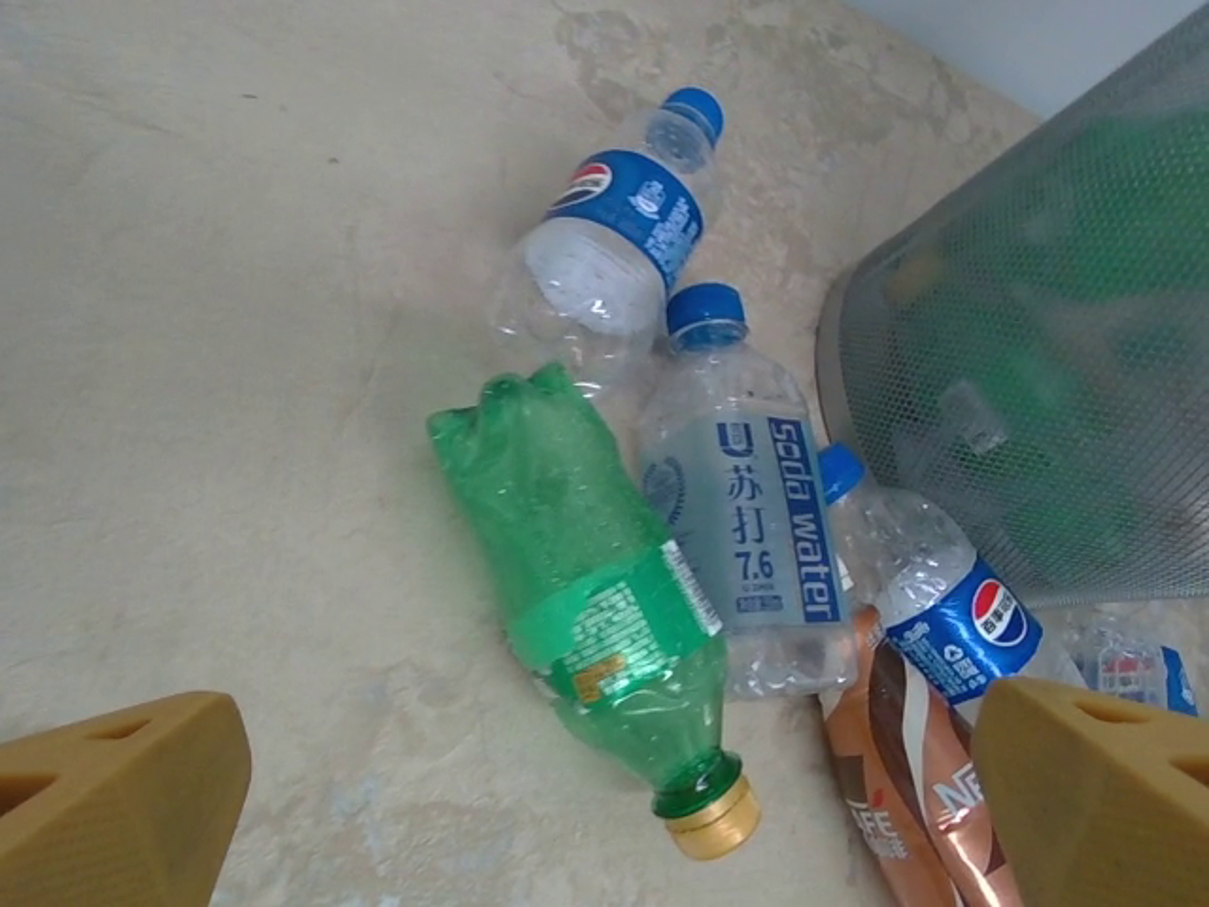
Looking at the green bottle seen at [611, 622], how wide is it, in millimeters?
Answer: roughly 56 mm
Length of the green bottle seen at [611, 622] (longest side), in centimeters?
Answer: That's around 15.8 cm.
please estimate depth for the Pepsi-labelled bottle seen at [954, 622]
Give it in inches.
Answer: I'd estimate 11.5 in.
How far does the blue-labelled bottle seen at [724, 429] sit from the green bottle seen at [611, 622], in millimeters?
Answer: Straight line: 87 mm.
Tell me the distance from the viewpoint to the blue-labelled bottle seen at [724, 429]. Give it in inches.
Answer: It's 10.3 in away.
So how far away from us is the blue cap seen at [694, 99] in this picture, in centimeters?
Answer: Somewhere near 32.0 cm.
